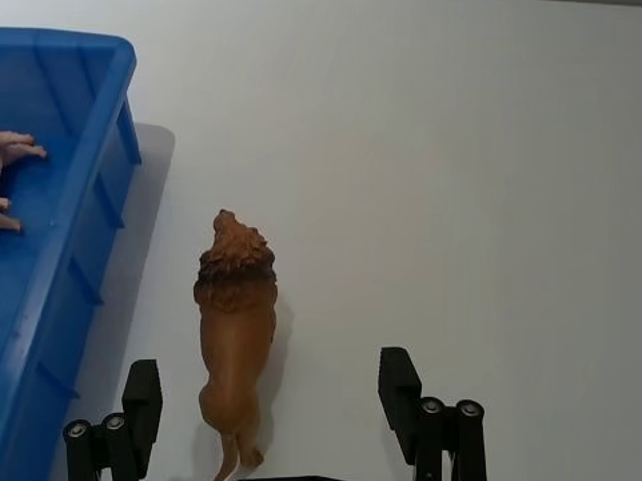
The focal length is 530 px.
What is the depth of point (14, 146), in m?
0.290
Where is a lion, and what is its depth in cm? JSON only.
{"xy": [232, 332], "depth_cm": 20.2}
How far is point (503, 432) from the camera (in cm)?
23.0
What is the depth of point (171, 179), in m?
0.306
